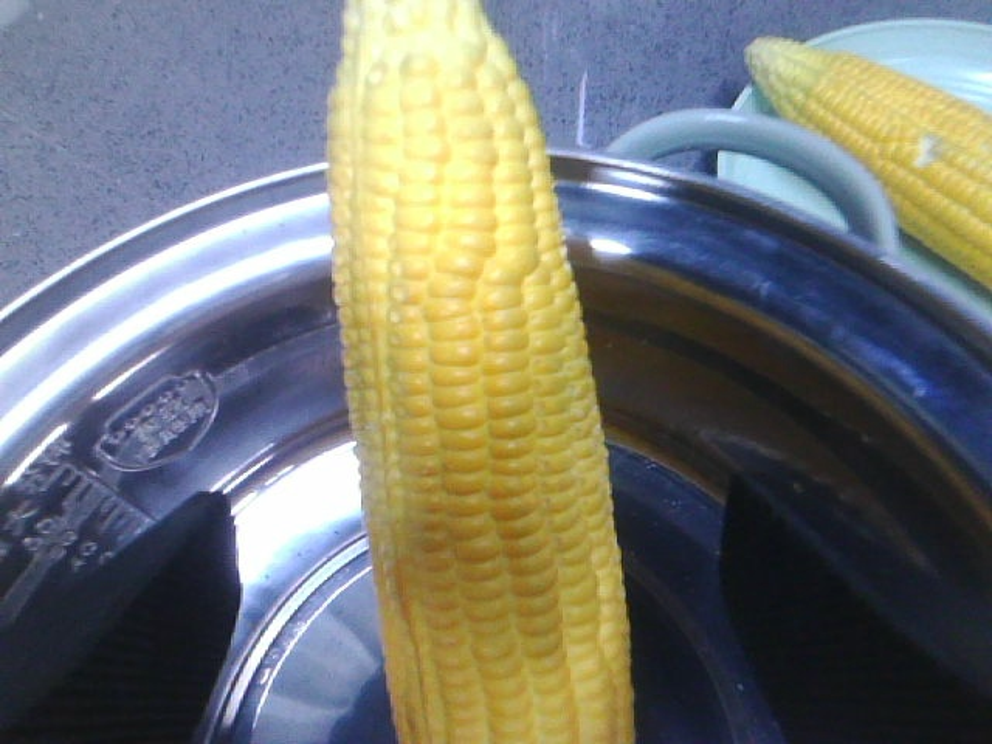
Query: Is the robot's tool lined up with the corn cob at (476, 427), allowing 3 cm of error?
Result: Yes.
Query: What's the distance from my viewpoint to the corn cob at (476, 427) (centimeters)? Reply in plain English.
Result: It's roughly 11.5 cm from the lens.
